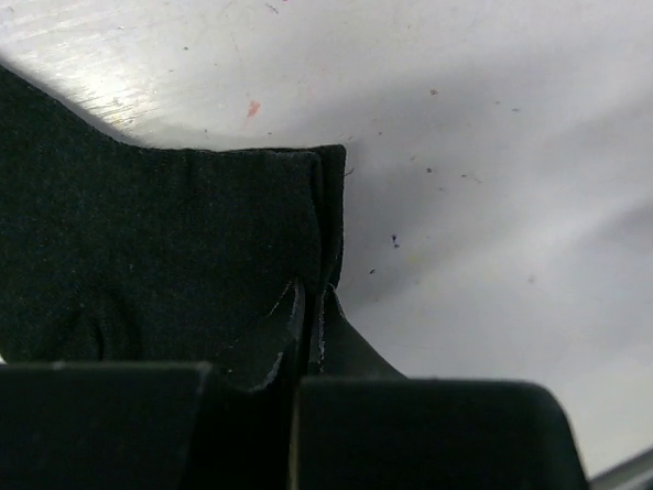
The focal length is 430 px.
State how much farther from the camera pixel (x=410, y=374) is than pixel (x=69, y=335).
1. 0.9cm
2. 2.6cm
3. 1.6cm
4. 4.2cm
Answer: 4. 4.2cm
Checking: how far is pixel (x=404, y=161) from my camera right now?
1. 11.8cm
2. 17.7cm
Answer: 2. 17.7cm
From this vantage point, how far off is pixel (x=611, y=460)?
1. 42.9cm
2. 24.8cm
Answer: 2. 24.8cm
What's the z-distance of pixel (x=165, y=214) from the camera?
1. 7.9cm
2. 15.7cm
Answer: 2. 15.7cm
Let me know the depth of pixel (x=96, y=84).
1. 7.3cm
2. 1.8cm
3. 3.6cm
4. 14.6cm
Answer: 4. 14.6cm
